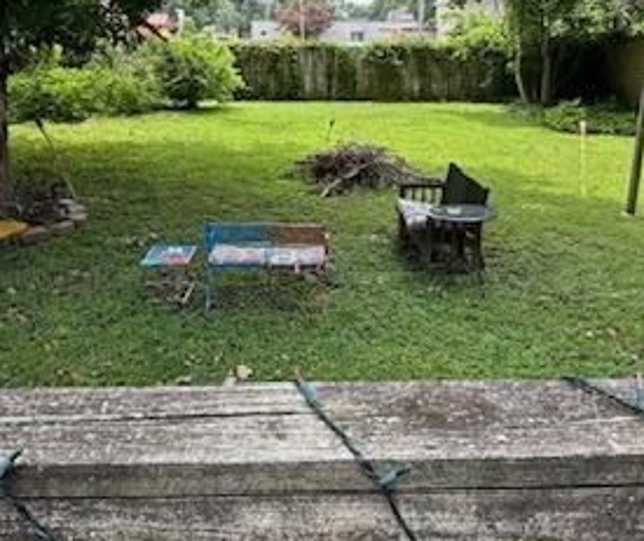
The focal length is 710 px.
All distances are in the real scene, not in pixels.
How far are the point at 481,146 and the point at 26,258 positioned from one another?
8.55 metres

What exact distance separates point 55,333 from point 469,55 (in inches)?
706

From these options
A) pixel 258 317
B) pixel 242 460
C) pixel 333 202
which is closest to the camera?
pixel 242 460

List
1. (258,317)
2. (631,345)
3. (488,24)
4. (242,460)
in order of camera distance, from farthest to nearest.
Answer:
1. (488,24)
2. (258,317)
3. (631,345)
4. (242,460)

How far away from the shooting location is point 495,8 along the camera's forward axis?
69.6 ft

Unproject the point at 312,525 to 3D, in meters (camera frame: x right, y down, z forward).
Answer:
(0.00, 0.28, 0.84)

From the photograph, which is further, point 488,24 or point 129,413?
point 488,24

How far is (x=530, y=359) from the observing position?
4335 mm

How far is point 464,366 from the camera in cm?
425

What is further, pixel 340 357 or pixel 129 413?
pixel 340 357

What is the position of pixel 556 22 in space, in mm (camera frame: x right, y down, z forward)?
(5799, -6134, 16197)

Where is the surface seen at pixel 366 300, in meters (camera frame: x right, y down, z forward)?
(0.37, 0.20, 5.49)

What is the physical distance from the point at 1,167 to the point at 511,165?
7136 mm

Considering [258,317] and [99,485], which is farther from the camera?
[258,317]

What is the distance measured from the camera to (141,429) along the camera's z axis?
888mm

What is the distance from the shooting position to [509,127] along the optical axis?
15.4m

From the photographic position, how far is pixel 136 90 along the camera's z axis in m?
16.8

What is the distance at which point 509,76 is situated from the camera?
2115cm

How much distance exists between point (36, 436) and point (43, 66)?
16.3 m

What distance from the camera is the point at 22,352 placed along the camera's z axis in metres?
4.72

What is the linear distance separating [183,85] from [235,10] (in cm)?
6241

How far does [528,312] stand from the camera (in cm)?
511

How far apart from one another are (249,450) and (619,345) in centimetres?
415
